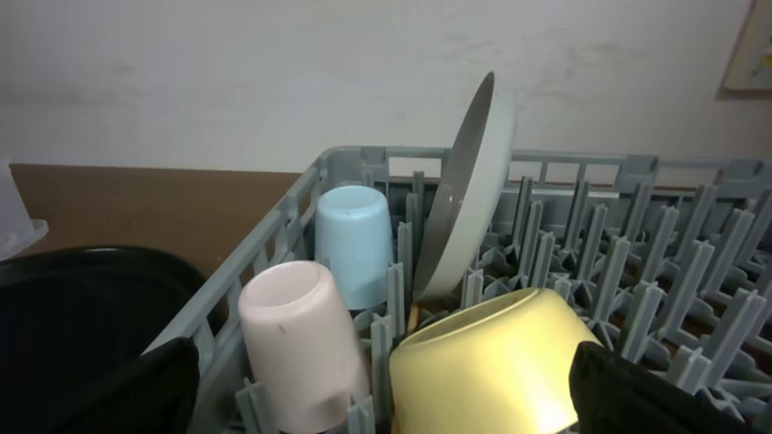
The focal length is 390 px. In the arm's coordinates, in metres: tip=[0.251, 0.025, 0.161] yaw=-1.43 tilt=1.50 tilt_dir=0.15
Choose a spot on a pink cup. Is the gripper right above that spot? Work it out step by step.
Pink cup: pixel (304, 350)
Spot straight below the gripper: below the image
Error right in the image ~ -0.047 m
Error up in the image ~ 0.086 m
Image right, in the arm's axes = (cos(yaw), sin(yaw)) = (cos(-1.43), sin(-1.43)) = (0.140, -0.990)
Image up, in the arm's axes = (-sin(yaw), cos(yaw)) = (0.990, 0.140)
Move = error right * image right + error up * image up = -0.047 * (0.140, -0.990) + 0.086 * (0.990, 0.140) = (0.079, 0.059) m
Goal = tip + move = (0.251, 0.025) + (0.079, 0.059) = (0.330, 0.084) m
Length of the move = sqrt(0.079**2 + 0.059**2) = 0.099 m
Lined up (within 0.02 m)? 0.099 >= 0.02, so no
